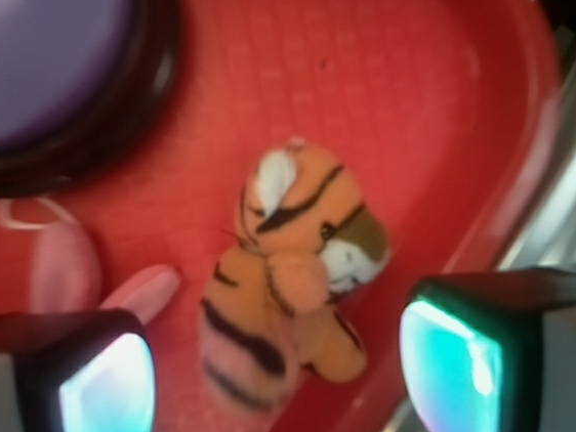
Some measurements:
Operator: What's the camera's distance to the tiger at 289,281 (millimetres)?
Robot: 64 mm from the camera.
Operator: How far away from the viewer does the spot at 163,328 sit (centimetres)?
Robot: The spot at 163,328 sits about 9.8 cm away.
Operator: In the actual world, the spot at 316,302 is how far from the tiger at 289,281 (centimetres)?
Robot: 0.7 cm or so.
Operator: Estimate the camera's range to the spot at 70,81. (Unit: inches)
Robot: Looks like 2.5 in.
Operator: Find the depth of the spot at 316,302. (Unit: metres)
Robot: About 0.065 m from the camera.
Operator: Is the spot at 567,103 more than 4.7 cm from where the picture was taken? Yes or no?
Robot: Yes
